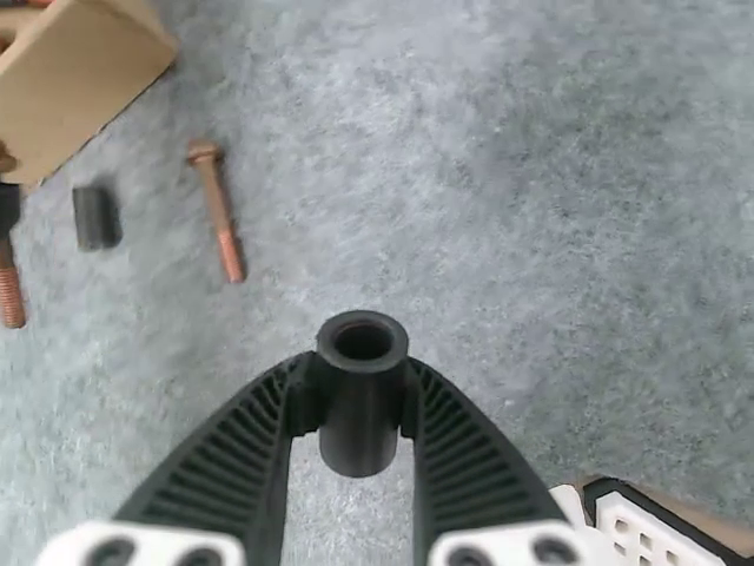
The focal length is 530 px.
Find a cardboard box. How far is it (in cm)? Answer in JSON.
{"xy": [83, 58], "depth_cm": 24.9}
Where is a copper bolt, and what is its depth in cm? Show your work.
Pixel: (205, 152)
Opposite edges: (201, 140), (226, 274)
Size in pixels = √((226 − 201)² + (274 − 140)²) = 136 px
Actual size ≈ 6.8 cm
Depth = focal length × actual size / size in pixels = 530 × 6.8 / 136 = 26.5 cm
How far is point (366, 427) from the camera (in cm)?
12.0
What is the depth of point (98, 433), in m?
0.30
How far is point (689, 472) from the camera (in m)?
0.22
